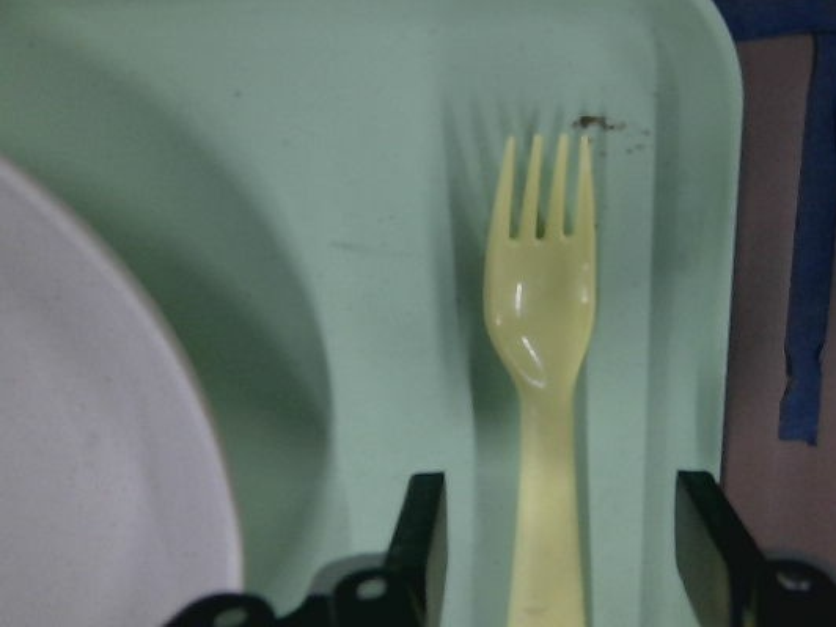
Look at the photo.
Q1. How far does the pale yellow fork sit from the gripper fingertips? Measure in metres.
A1. From the fingertips, the distance to the pale yellow fork comes to 0.052 m.

